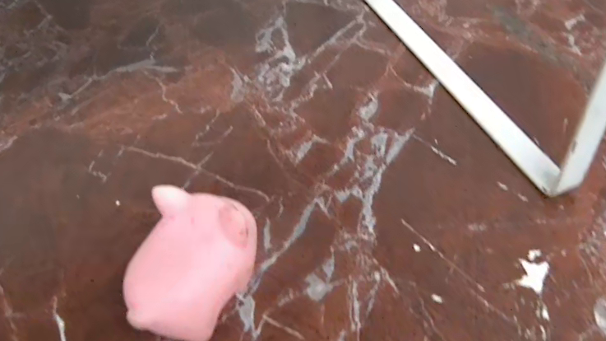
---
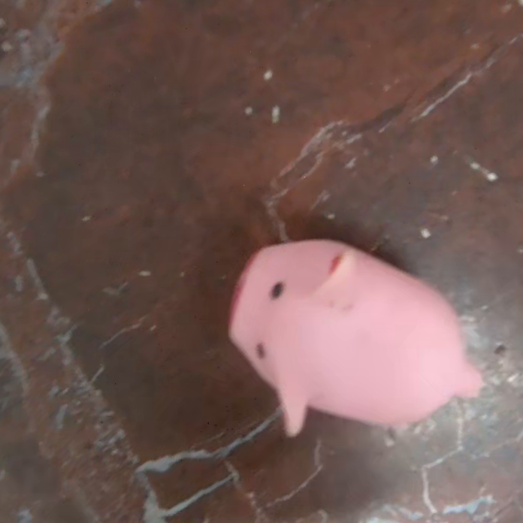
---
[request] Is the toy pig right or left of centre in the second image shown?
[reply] right
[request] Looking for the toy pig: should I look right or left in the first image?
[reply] left
